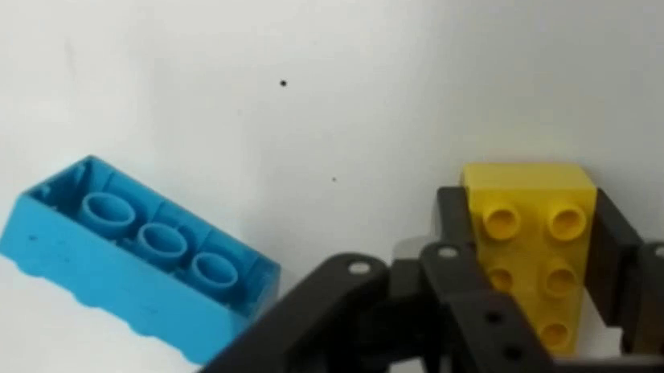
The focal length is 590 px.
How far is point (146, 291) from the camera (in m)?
0.152
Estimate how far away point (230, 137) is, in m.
0.169
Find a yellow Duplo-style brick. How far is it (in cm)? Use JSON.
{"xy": [529, 181], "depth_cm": 15.4}
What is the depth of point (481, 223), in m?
0.151
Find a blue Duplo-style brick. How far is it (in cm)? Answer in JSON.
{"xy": [122, 286], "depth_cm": 15.1}
